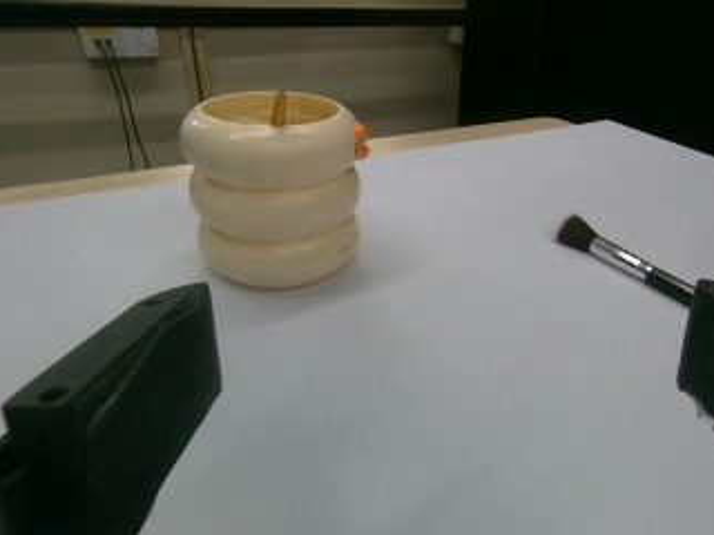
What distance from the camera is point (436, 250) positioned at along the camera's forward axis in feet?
1.138

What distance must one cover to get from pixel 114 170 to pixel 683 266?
145.6 centimetres

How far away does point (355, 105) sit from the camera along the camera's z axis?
176.5 cm

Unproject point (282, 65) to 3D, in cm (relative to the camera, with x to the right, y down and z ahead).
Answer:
(-23.4, -64.1, 155.8)

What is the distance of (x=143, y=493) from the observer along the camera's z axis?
6.9 cm

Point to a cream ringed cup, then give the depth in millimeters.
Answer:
[271,190], 267 millimeters

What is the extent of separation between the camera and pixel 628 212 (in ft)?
1.338

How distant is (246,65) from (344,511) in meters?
1.533

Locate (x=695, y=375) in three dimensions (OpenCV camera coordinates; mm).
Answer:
(59, 19, 78)

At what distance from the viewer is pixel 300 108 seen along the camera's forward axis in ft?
1.063

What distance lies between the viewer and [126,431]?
65mm

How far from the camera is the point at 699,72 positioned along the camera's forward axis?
3.283ft

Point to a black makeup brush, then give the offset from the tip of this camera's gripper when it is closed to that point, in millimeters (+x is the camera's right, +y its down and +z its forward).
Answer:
(625,259), offset (169, -13, 211)

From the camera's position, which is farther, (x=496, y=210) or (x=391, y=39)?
(x=391, y=39)

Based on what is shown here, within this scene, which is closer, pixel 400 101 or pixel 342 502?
pixel 342 502

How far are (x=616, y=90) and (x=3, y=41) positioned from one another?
150.3 cm

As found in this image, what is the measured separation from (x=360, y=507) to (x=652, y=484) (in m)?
0.121

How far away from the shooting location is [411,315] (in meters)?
0.284

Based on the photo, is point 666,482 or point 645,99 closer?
point 666,482
